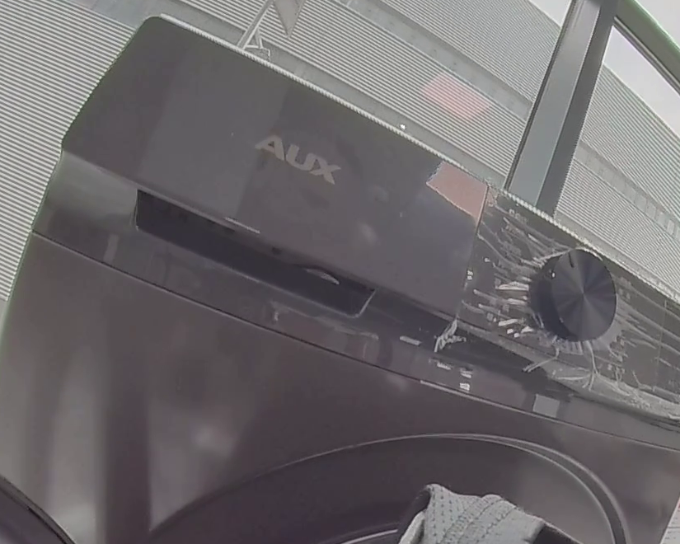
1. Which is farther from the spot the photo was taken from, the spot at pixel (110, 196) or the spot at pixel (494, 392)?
spot at pixel (494, 392)
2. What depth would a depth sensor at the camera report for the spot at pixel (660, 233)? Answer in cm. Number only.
122.7
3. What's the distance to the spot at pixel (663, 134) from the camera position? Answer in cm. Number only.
121.8
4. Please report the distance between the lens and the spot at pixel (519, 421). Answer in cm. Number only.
23.9
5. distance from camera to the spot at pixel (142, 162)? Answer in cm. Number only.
18.9
